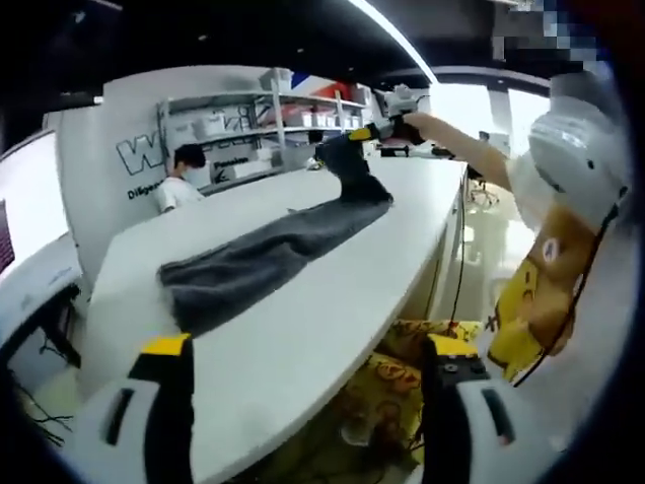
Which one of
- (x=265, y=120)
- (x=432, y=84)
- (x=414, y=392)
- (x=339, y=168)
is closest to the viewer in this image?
(x=414, y=392)

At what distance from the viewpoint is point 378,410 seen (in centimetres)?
31.8

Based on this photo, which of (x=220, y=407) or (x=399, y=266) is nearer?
(x=220, y=407)

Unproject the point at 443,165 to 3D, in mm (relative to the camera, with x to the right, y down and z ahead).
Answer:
(862, -540, 1274)

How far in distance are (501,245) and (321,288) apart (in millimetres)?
2554

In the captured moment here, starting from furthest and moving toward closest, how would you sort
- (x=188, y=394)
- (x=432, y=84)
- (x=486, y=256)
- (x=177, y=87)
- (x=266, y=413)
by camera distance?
(x=432, y=84) → (x=177, y=87) → (x=486, y=256) → (x=266, y=413) → (x=188, y=394)

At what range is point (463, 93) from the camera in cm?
372.7

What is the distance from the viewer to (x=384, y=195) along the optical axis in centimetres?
51.9

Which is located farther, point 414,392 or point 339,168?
point 339,168

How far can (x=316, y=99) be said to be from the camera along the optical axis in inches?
143.25

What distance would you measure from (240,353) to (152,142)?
11.250 ft

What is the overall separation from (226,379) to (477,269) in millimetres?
2041

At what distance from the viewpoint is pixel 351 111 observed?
460.5 cm

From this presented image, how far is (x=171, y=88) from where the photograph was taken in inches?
79.39

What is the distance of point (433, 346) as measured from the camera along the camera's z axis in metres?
0.091

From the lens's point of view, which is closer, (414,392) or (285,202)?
(414,392)

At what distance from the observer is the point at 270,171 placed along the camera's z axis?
2.899 meters

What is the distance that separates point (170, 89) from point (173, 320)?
3715 millimetres

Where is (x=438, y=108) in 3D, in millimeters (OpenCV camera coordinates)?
(3296, -3778, 4499)

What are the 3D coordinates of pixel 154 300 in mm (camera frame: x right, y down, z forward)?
(-269, 94, 255)

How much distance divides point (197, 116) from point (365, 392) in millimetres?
3676

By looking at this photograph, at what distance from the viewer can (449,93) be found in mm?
4047

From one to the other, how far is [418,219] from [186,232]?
63.0cm
